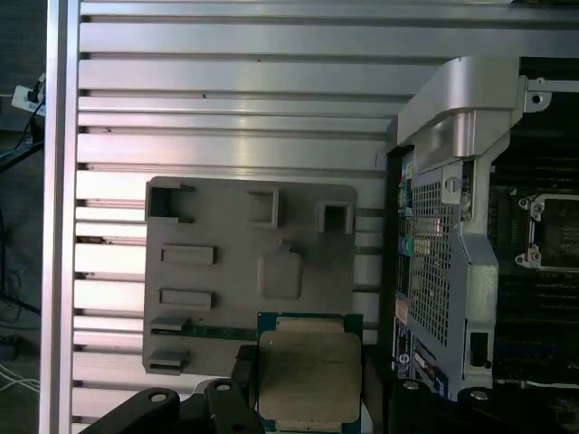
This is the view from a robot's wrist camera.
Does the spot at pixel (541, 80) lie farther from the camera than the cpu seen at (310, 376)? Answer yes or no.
Yes.
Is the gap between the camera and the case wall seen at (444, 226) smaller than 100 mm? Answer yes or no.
No.
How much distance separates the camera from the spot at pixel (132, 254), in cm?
The camera is 38.3 cm from the spot at pixel (132, 254).
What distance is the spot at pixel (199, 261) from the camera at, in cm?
About 36.2 cm.
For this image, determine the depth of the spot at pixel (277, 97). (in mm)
The camera is 375 mm from the spot at pixel (277, 97).
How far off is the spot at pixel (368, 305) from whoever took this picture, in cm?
The spot at pixel (368, 305) sits about 37.4 cm away.
